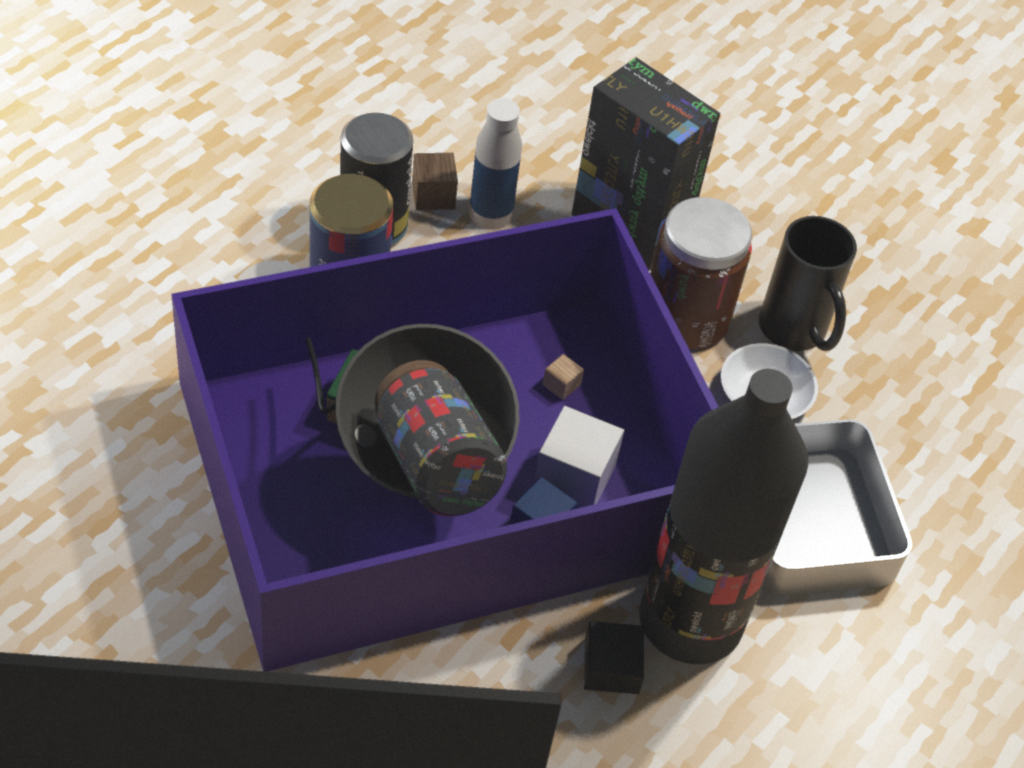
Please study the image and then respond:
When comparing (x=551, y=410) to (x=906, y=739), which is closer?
(x=906, y=739)

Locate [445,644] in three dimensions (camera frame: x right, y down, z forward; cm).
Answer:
(-5.4, 21.0, 138.9)

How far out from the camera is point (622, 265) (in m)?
1.54

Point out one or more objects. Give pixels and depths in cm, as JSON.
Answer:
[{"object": "cube", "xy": [579, 456], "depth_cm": 144.4}, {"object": "jar", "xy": [439, 439], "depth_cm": 130.7}]

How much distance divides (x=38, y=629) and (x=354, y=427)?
0.970 feet

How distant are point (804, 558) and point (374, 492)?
37.0 cm

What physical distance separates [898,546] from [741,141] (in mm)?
514

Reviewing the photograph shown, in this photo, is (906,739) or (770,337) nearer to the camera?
(906,739)

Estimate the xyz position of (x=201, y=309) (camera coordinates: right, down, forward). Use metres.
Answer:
(-0.261, -0.063, 1.450)

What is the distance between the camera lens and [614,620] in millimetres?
1417

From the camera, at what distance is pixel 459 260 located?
151.4cm

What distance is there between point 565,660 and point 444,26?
772 mm

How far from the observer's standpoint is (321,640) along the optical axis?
134.9 centimetres

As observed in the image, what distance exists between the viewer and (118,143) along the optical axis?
1.70m

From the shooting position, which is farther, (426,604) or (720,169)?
(720,169)

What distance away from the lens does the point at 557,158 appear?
1745mm

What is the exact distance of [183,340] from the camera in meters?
1.42

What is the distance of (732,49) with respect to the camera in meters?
1.87
